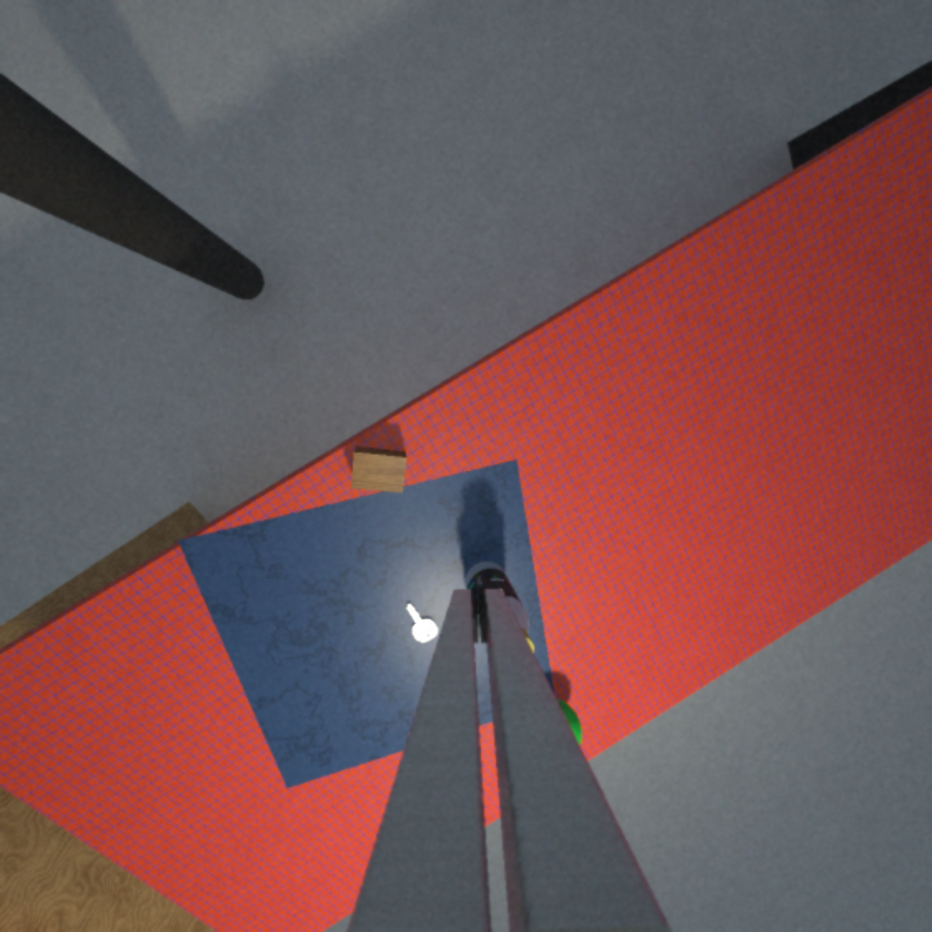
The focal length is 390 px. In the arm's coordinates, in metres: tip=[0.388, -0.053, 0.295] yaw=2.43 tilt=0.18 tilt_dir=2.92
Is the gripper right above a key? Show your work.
Key: at (421, 626)
Spot straight below the gripper: (424, 454)
Error right in the image ≈ -0.009 m
Error up in the image ≈ -0.187 m
Image right, in the arm's axes = (cos(yaw), sin(yaw)) = (cos(2.43), sin(2.43)) = (-0.757, 0.653)
Image up, in the arm's axes = (-sin(yaw), cos(yaw)) = (-0.653, -0.757)
Move = error right × image right + error up × image up = -0.009 × (-0.757, 0.653) + (-0.187) × (-0.653, -0.757) = (0.129, 0.136) m
Goal = tip + move = (0.388, -0.053) + (0.129, 0.136) = (0.517, 0.083) m
Distance to move = √(0.129² + 0.136²) = 0.187 m
Lined up (within 0.02 m)? 0.187 ≥ 0.02, so no
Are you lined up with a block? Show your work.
Block: at (378, 470)
Spot straight below the gripper: (424, 454)
Error right in the image ≈ -0.043 m
Error up in the image ≈ -0.005 m
Image right, in the arm's axes = (cos(yaw), sin(yaw)) = (cos(2.43), sin(2.43)) = (-0.757, 0.653)
Image up, in the arm's axes = (-sin(yaw), cos(yaw)) = (-0.653, -0.757)
Move = error right × image right + error up × image up = -0.043 × (-0.757, 0.653) + (-0.005) × (-0.653, -0.757) = (0.036, -0.024) m
Goal = tip + move = (0.388, -0.053) + (0.036, -0.024) = (0.424, -0.077) m
Distance to move = √(0.036² + (-0.024)²) = 0.043 m
Lined up (within 0.02 m)? 0.043 ≥ 0.02, so no
